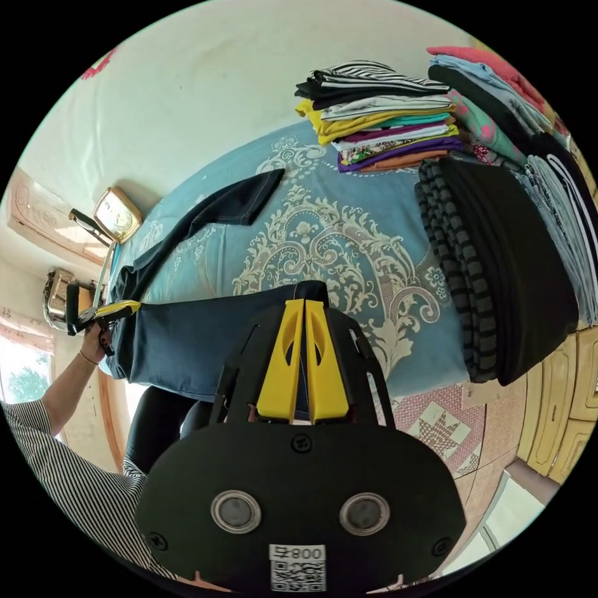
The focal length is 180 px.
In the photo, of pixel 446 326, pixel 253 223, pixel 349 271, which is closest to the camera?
pixel 446 326

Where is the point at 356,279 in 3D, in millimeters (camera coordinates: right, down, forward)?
(102, -34, 301)

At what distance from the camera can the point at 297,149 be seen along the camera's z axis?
1.618ft

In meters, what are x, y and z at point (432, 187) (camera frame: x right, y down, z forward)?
(0.239, -0.204, 0.229)

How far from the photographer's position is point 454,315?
220mm

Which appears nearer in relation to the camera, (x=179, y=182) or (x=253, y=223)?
(x=253, y=223)

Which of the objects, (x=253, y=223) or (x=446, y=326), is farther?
(x=253, y=223)

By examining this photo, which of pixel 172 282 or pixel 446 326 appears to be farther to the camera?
pixel 172 282

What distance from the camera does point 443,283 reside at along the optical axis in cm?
24.4

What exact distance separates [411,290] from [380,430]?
0.277 m

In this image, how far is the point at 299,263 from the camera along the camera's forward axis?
35.1 centimetres

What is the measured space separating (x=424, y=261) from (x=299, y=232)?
0.260 m

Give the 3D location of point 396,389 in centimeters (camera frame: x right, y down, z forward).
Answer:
(15.4, 14.2, 23.1)

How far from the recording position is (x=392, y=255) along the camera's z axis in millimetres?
290

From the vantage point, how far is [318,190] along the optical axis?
0.394 meters

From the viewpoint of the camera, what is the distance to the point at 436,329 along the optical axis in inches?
8.90

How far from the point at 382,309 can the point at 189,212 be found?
64.9 centimetres

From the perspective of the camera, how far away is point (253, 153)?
574 mm

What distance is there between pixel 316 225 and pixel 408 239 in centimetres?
19.1

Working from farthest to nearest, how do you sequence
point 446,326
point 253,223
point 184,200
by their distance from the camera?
point 184,200
point 253,223
point 446,326

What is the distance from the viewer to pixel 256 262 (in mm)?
391

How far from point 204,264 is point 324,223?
1.106 ft

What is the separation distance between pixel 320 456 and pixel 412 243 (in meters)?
0.350
